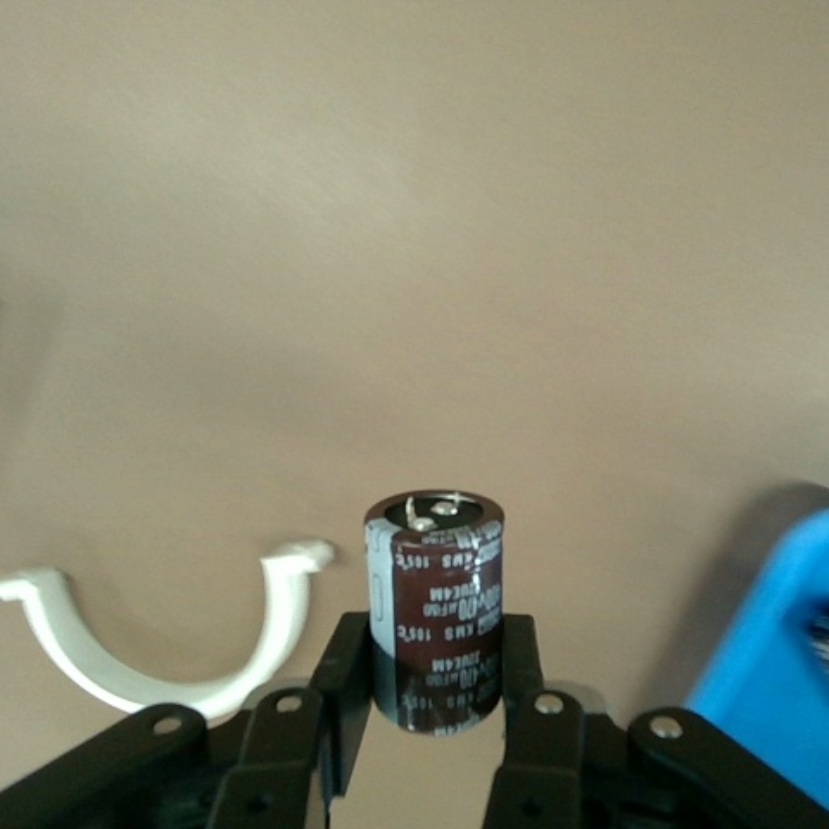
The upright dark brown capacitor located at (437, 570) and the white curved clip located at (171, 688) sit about 34.3 cm from each other.
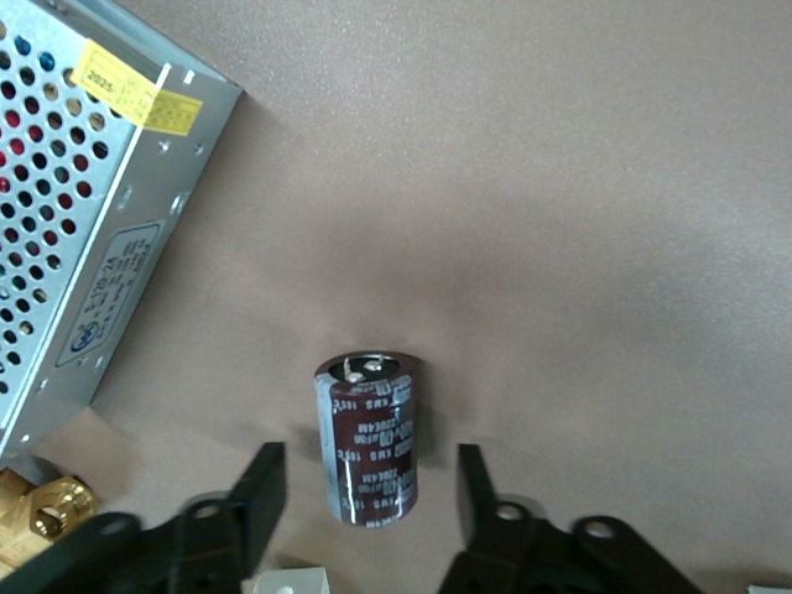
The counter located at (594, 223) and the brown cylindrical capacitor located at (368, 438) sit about 9.0 cm from each other.
